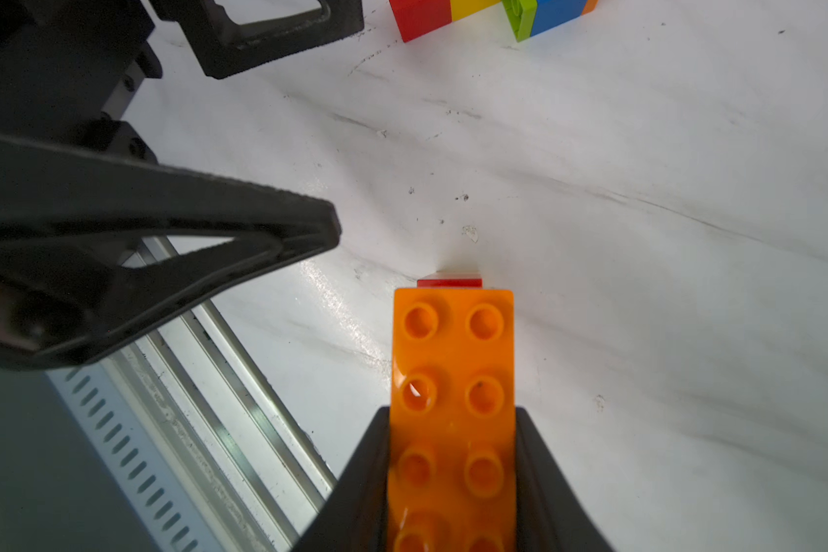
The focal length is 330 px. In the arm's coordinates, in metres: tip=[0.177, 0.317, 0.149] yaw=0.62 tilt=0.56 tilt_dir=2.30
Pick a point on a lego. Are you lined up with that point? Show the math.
Lego: pixel (453, 473)
Where the gripper would land: (452, 433)
Gap right in the image ≈ 0.001 m
Gap up in the image ≈ 0.000 m
Image right, in the arm's axes = (cos(yaw), sin(yaw)) = (cos(0.62), sin(0.62)) = (0.814, 0.581)
Image up, in the arm's axes = (-sin(yaw), cos(yaw)) = (-0.581, 0.814)
Move = gap right · image right + gap up · image up = 0.001 · (0.814, 0.581) + 0.000 · (-0.581, 0.814) = (0.001, 0.001) m
Goal = tip + move = (0.177, 0.317) + (0.001, 0.001) = (0.178, 0.318) m
Distance to move = √(0.001² + 0.001²) = 0.001 m
Lined up (within 0.02 m)? 0.001 < 0.02, so yes
